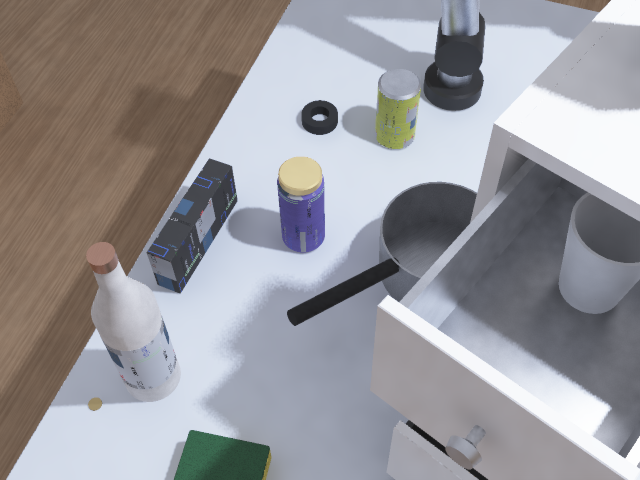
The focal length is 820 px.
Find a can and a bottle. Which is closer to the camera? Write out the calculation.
Can: pixel (397, 108), depth: about 124.5 cm
Bottle: pixel (132, 328), depth: about 93.1 cm
Depths: 93.1 < 124.5
Closer: bottle
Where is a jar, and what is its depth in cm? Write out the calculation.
Location: (301, 203)
Edge pixels: (279, 205), (324, 203)
Apparent span = sqrt((324 - 279)^2 + (205 - 203)^2) = 45 px
True span: about 6.2 cm
Depth = focal length * true span / apparent span = 820 * 6.2 / 45 = 113.0 cm
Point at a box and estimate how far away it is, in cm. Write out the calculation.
Location: (193, 226)
Edge pixels: (157, 283), (229, 165)
Apparent span = sqrt((229 - 157)^2 + (283 - 165)^2) = 138 px
True span: about 20.0 cm
Depth = focal length * true span / apparent span = 820 * 20.0 / 138 = 118.8 cm
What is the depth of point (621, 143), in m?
0.64
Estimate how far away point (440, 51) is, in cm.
128.0
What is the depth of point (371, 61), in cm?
144.5
